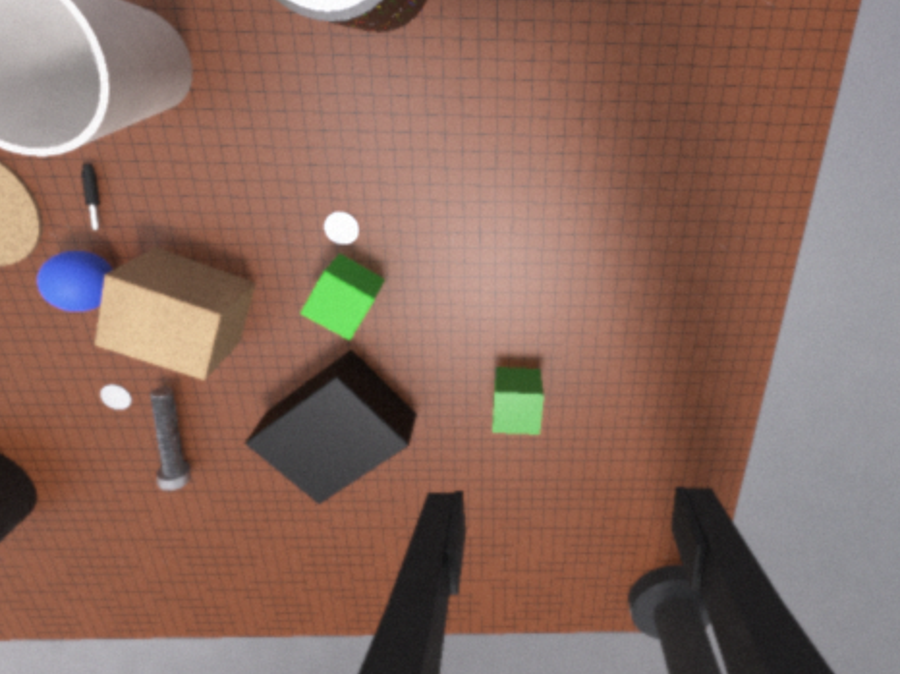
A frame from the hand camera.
Question: which closer to fingertip, the block at [518, 400] or the plug
A. the block B. the plug
Answer: A

Question: Gripper-to-cup alignment offset, please.
A. left by 11.2 in, then up by 4.0 in B. left by 11.2 in, then down by 4.0 in C. right by 11.2 in, then down by 4.0 in D. right by 11.2 in, then up by 4.0 in
Answer: A

Question: How far from the tips of my gripper is the box at [335, 427]?
A. 12.8 in B. 33.3 in C. 53.7 in D. 20.6 in
Answer: A

Question: Sideways move to line up with the cube at [342, 296], please.
A. right by 5.3 in B. left by 5.3 in
Answer: B

Question: Left/right offset of the coin at [340, 226] with respect to the end effector?
A. left by 5.6 in B. right by 5.6 in
Answer: A

Question: Please estimate the fingertips' distance from the box at [172, 311].
A. 51.9 in B. 6.6 in C. 13.1 in D. 26.1 in
Answer: C

Question: Tell me whether the hand should shift up or down, as the wrist camera sees it, to point at pixel [437, 161].
A. down B. up
Answer: B

